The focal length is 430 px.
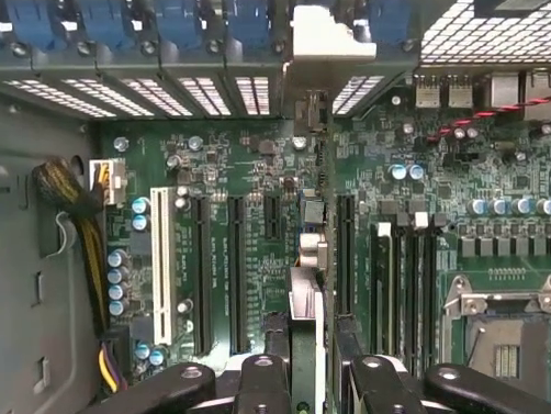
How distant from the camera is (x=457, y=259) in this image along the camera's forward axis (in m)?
0.247

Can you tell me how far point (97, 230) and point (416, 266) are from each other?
176mm

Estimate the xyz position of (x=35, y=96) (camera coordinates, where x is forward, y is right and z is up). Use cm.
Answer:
(16.9, -9.4, 4.3)

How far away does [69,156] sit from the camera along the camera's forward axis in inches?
8.59

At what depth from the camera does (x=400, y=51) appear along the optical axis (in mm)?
136

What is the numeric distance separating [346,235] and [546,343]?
0.135m

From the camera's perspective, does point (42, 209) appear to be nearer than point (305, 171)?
Yes

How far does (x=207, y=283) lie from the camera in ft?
0.809

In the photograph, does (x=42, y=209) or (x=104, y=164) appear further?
(x=104, y=164)

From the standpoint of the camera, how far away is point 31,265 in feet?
0.610

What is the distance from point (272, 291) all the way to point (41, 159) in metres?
0.136

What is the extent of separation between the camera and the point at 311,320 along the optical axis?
0.135 meters

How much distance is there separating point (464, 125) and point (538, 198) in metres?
0.062

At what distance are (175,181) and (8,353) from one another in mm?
114

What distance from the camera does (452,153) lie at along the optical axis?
9.51 inches

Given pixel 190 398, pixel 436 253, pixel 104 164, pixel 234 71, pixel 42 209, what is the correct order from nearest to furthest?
pixel 190 398
pixel 234 71
pixel 42 209
pixel 104 164
pixel 436 253

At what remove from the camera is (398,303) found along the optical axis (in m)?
0.246

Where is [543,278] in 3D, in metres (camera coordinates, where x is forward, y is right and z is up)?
(0.248, 0.157, -0.042)

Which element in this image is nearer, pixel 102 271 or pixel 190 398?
pixel 190 398

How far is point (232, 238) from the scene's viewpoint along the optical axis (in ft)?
0.803

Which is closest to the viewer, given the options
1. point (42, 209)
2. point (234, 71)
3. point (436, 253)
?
point (234, 71)

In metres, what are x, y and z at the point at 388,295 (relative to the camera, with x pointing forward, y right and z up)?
(0.245, 0.064, -0.051)

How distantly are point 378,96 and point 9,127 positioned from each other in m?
0.150
